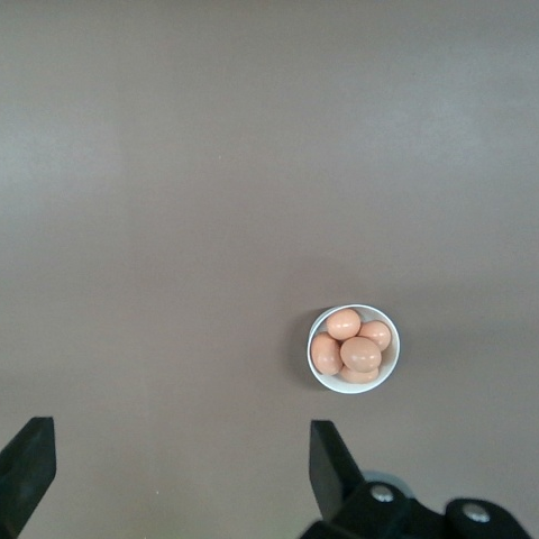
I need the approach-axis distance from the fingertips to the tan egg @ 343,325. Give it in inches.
15.0 inches
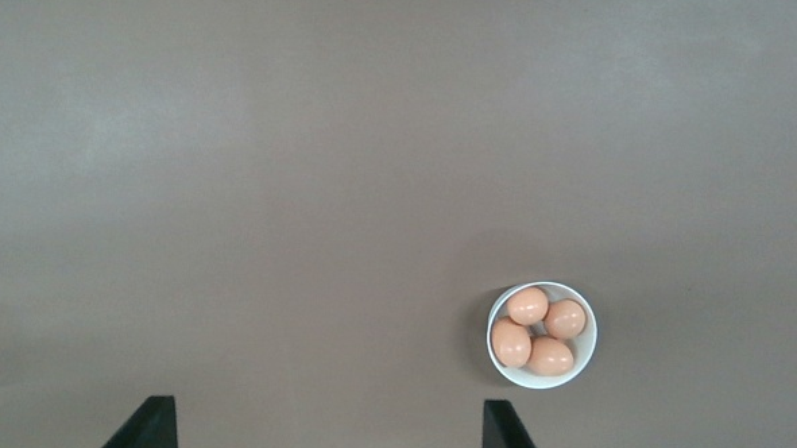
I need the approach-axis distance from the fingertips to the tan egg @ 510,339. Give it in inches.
15.0 inches
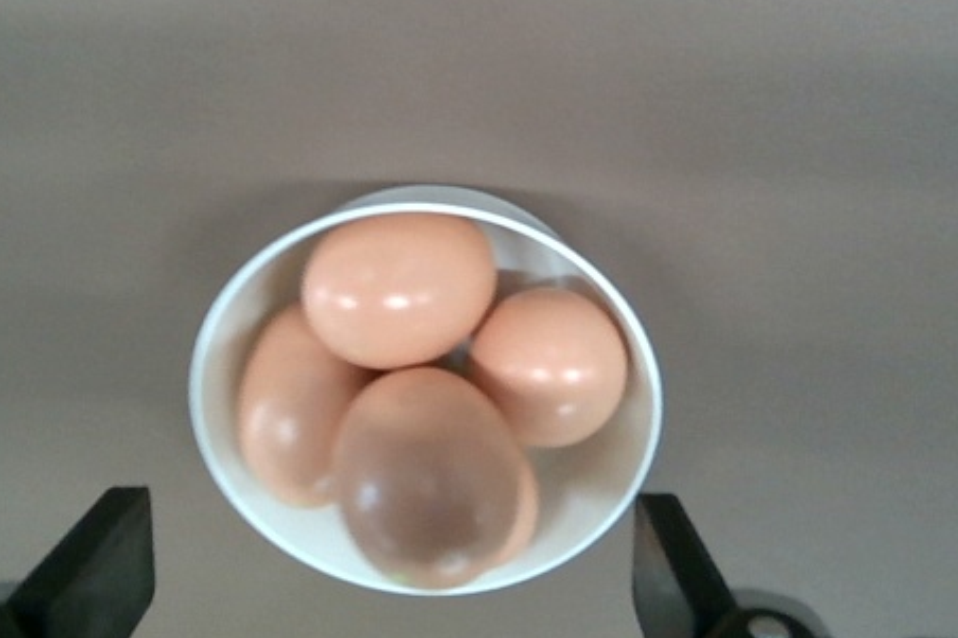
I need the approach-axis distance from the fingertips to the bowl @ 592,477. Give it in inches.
2.6 inches
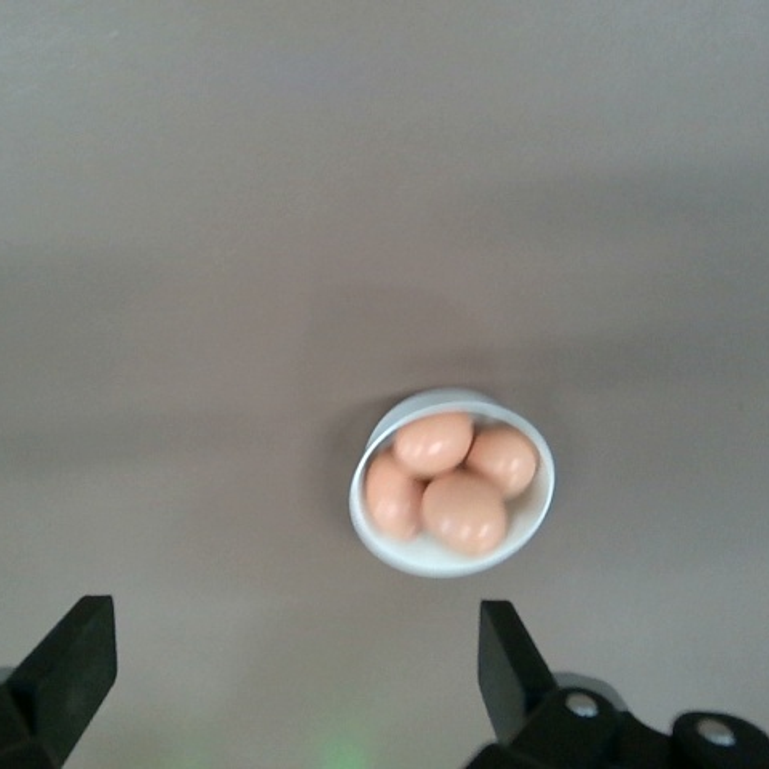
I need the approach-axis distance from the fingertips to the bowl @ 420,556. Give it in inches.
8.6 inches
